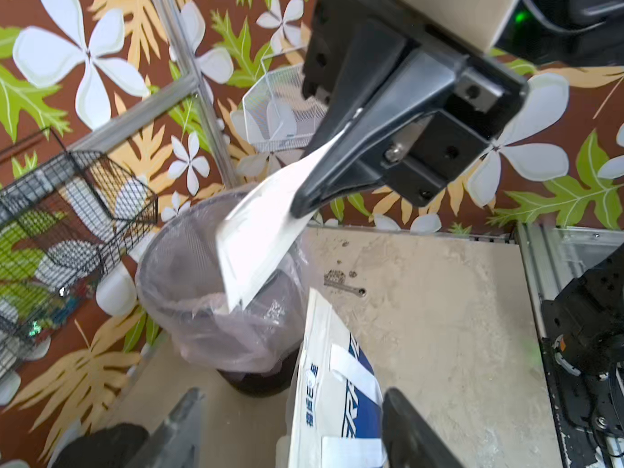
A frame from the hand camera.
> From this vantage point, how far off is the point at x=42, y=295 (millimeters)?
459 millimeters.
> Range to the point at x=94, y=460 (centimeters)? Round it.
43 centimeters.
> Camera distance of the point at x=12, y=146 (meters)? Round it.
0.39 meters.
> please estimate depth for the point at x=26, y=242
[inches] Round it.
17 inches.
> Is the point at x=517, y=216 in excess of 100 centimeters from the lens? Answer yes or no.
No.
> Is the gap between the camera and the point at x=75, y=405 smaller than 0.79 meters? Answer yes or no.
Yes.
